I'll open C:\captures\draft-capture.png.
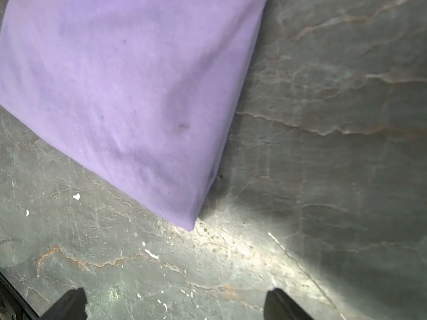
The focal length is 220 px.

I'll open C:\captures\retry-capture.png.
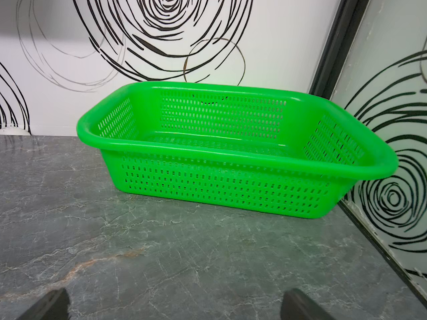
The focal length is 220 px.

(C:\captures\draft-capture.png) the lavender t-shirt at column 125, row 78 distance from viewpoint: 12 centimeters
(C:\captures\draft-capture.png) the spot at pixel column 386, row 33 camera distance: 10 centimeters
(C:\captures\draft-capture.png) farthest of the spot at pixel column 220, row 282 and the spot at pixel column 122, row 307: the spot at pixel column 122, row 307
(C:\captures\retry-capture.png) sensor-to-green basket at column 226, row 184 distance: 27 centimeters
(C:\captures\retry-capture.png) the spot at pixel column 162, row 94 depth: 44 centimeters
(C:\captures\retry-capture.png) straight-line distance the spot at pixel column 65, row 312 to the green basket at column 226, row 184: 21 centimeters
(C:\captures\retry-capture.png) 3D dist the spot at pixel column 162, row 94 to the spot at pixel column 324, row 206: 33 centimeters
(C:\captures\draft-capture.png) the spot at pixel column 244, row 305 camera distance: 13 centimeters
